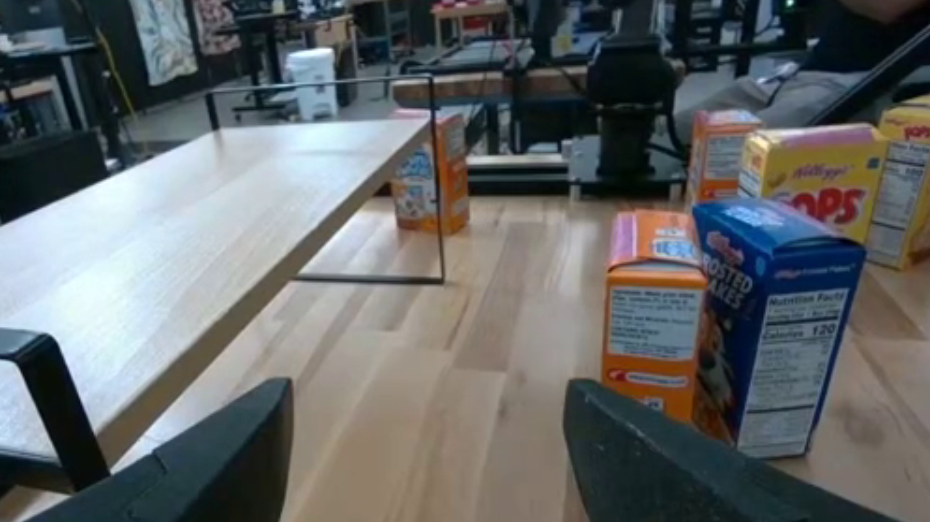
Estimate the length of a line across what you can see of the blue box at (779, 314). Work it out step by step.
True size ~ 12.8 cm
Edges: (779, 204), (781, 455)
Size in pixels = sqrt((781 - 779)**2 + (455 - 204)**2) = 251 px
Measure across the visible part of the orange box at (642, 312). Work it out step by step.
True size ~ 3.8 cm
Edges: (607, 309), (700, 319)
Size in pixels = sqrt((700 - 607)**2 + (319 - 309)**2) = 94 px
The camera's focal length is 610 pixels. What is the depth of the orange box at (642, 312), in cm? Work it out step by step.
Depth = focal length * true size / size in pixels = 610 * 3.8 / 94 = 24.7 cm
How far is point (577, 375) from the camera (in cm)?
40.5
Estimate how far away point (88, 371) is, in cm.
19.2
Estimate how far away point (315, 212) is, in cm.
30.7
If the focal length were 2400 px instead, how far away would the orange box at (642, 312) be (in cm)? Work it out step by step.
Depth = focal length * true size / size in pixels = 2400 * 3.8 / 94 = 97.0 cm
